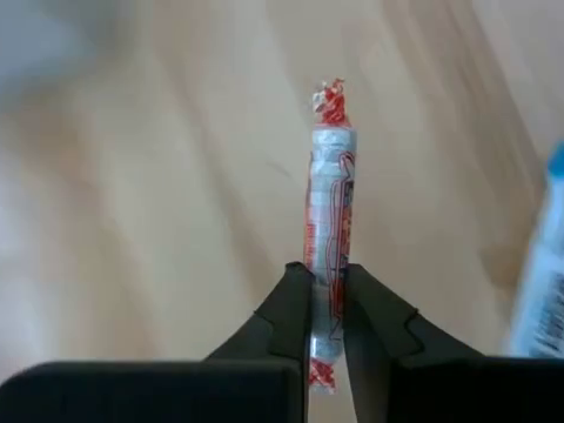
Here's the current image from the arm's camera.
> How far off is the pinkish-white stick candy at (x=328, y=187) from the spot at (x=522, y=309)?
About 9.1 centimeters.
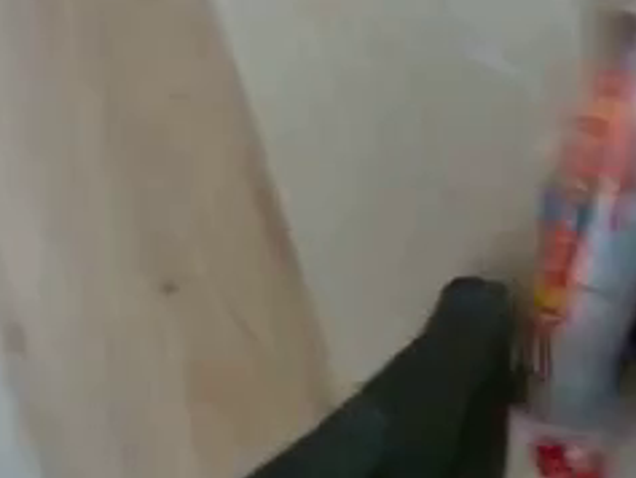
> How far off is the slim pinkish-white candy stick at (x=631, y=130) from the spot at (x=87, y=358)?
About 7.6 centimeters.
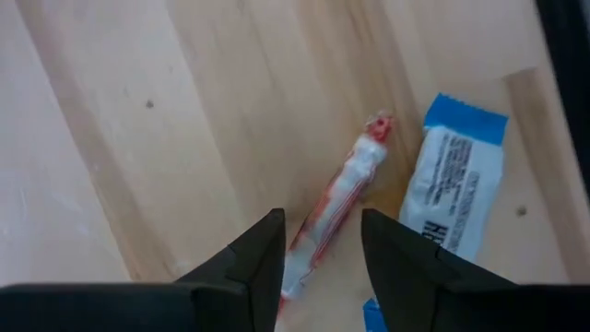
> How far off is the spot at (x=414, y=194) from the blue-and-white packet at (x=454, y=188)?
About 1.5 centimeters.
